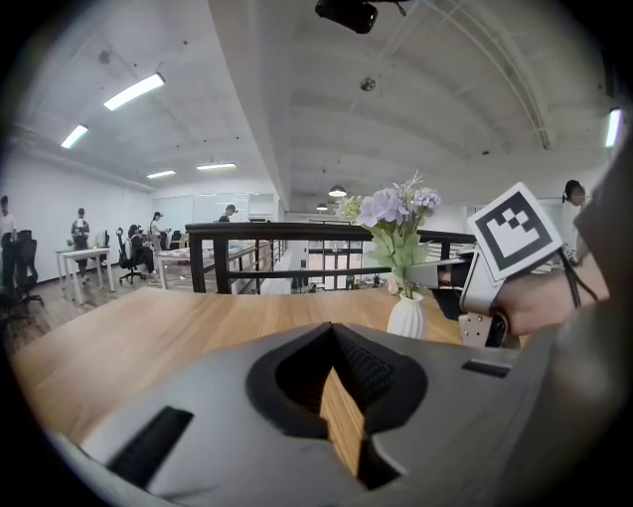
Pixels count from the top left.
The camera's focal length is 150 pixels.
What's the depth to pixel 334,264, in feet? Reply in plain English. Answer: The distance from the camera to pixel 334,264 is 21.0ft.
Say which is nearer to the lens: pixel 293,203 or pixel 253,190. Reply in plain English. Answer: Between pixel 293,203 and pixel 253,190, the one closer to the camera is pixel 253,190.
Which of the two, pixel 410,171 or pixel 391,147, is further from the camera? Reply in plain English. Answer: Of pixel 410,171 and pixel 391,147, the more remote from the camera is pixel 410,171.
